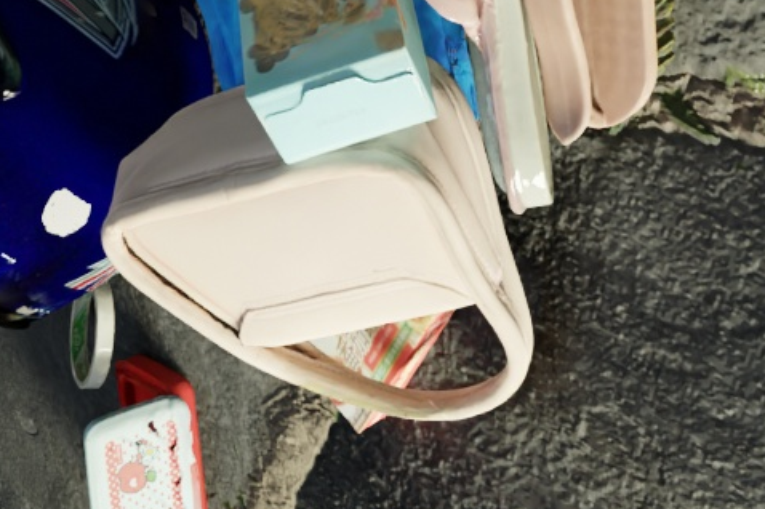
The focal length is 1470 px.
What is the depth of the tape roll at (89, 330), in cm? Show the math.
Opposite edges: (93, 290), (93, 389)
Real size ≈ 7.6 cm
Size in pixels = 389 - 290 = 99 px
Distance = focal length × real size / size in pixels = 1470 × 7.6 / 99 = 112.8 cm
